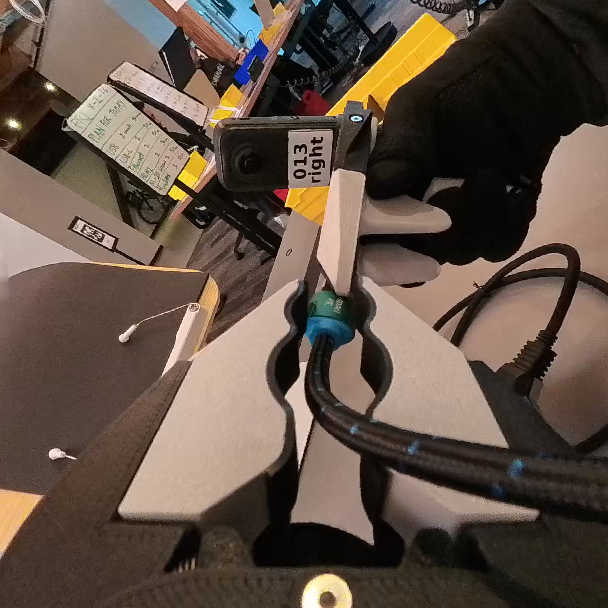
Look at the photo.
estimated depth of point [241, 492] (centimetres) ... 6.5
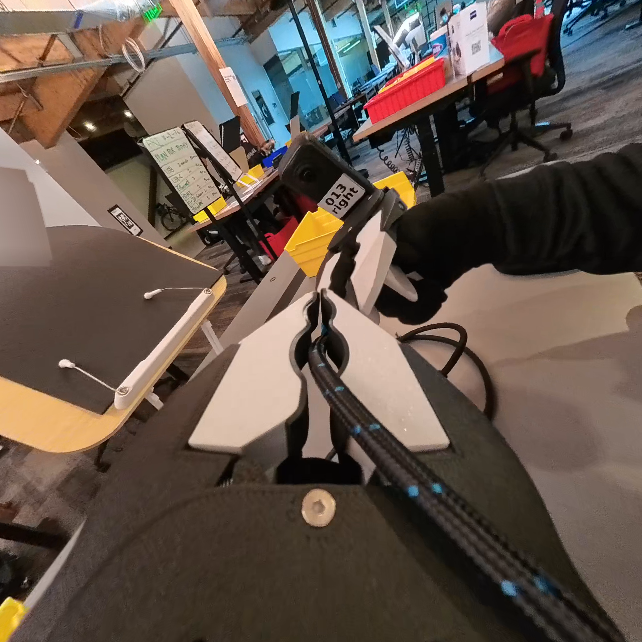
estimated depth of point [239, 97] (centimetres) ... 379.6
